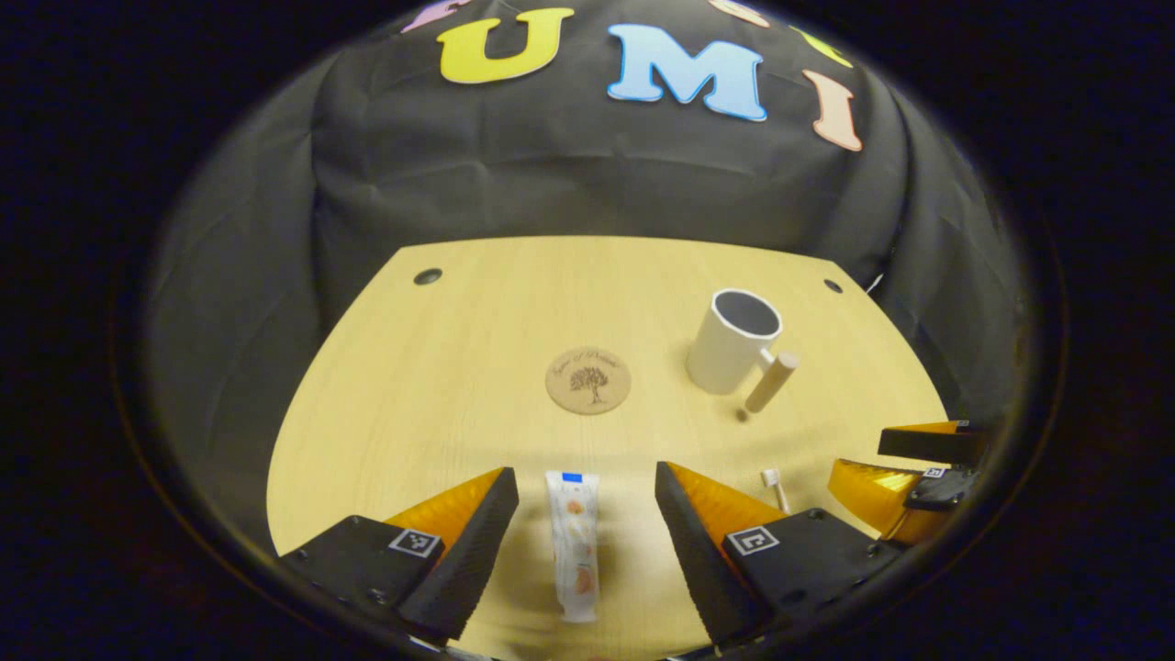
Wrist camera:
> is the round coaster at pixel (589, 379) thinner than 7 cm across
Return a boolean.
false
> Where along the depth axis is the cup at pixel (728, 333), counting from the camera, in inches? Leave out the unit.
10.5
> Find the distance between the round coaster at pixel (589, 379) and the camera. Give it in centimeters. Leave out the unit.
32.8
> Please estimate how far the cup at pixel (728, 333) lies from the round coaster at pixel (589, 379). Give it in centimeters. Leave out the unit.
16.0
